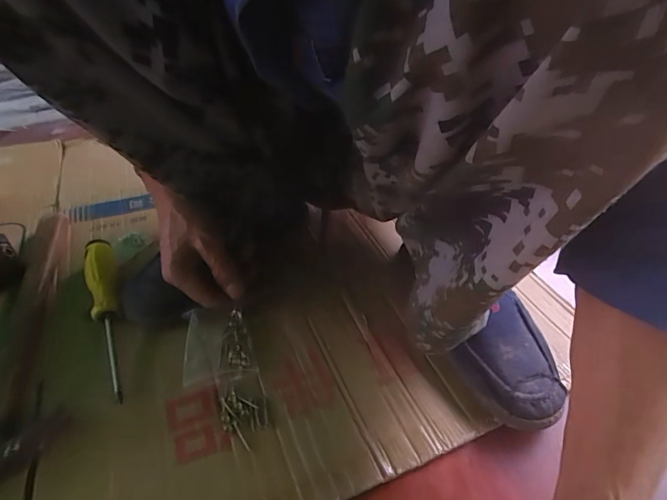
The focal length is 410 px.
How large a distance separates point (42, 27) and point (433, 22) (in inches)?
7.85

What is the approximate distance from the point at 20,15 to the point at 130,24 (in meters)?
0.049

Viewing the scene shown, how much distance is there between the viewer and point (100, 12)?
0.668 feet

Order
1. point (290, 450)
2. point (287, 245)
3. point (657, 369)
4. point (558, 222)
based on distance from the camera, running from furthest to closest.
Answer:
1. point (287, 245)
2. point (290, 450)
3. point (657, 369)
4. point (558, 222)

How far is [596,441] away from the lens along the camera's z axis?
24.4cm

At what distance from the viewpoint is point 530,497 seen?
33.6 cm

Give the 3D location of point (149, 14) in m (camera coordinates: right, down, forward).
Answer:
(-0.093, -0.119, 0.205)

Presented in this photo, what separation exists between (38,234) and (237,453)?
1.257 feet

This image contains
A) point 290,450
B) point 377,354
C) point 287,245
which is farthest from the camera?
point 287,245

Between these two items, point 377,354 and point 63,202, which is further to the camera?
point 63,202

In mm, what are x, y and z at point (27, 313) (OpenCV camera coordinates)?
(-319, 66, 423)

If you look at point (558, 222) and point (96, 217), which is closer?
point (558, 222)

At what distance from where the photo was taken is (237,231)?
41.3 cm

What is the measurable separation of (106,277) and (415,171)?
1.263ft

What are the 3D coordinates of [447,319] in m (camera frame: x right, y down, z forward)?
(0.083, 0.051, 0.297)

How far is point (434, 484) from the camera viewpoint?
13.38 inches

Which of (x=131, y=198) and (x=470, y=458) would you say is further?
(x=131, y=198)

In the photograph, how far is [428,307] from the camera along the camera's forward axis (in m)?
0.333

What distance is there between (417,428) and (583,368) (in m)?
0.155

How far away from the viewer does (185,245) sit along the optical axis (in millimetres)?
382

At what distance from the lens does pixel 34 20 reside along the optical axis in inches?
7.97

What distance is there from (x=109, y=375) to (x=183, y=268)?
121mm

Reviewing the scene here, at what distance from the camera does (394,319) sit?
0.457 m
